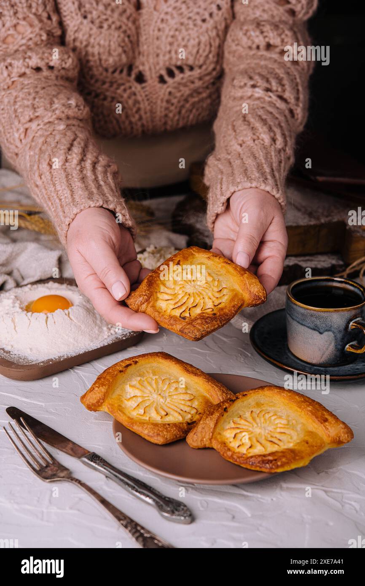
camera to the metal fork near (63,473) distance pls Approximately 69.0 cm
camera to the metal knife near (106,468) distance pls Approximately 68.6 cm
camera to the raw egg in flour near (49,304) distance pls Approximately 90.5 cm
